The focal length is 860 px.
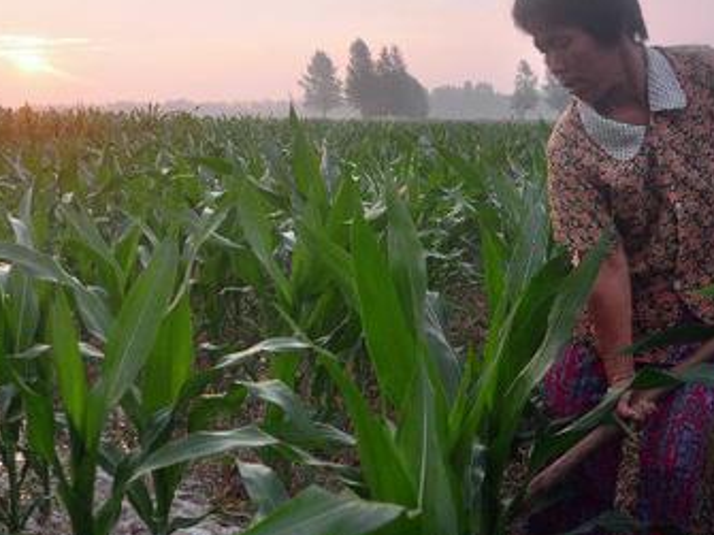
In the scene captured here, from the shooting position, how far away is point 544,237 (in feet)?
6.56

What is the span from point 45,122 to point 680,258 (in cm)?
1310

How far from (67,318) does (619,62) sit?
1375 millimetres

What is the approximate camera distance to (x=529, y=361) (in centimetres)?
168

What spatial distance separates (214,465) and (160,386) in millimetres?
1199

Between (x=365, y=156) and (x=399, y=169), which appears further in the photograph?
(x=365, y=156)

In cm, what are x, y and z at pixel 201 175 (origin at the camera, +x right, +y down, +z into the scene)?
(-82, -48, 448)

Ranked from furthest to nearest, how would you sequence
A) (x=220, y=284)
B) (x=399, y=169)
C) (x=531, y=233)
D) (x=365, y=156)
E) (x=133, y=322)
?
1. (x=365, y=156)
2. (x=399, y=169)
3. (x=220, y=284)
4. (x=531, y=233)
5. (x=133, y=322)

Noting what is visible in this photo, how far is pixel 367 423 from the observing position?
1.11 metres

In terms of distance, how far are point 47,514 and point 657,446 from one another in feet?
5.17

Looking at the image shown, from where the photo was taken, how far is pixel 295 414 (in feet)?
4.91

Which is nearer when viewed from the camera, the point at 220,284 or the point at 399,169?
the point at 220,284

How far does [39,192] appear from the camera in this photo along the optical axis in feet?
12.2

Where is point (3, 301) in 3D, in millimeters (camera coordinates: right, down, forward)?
(-804, 78, 1885)

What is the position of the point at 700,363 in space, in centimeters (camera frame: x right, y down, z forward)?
(67, 19, 181)

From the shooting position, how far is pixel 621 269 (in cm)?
203

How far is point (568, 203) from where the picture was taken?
2.14 metres

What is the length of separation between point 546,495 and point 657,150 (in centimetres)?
83

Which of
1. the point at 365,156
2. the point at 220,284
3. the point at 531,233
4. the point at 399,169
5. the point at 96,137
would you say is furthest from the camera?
the point at 96,137

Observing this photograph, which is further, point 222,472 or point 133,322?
point 222,472

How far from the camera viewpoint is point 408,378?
54.8 inches

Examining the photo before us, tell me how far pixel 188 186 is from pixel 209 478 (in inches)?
69.8

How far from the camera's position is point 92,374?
3.65m
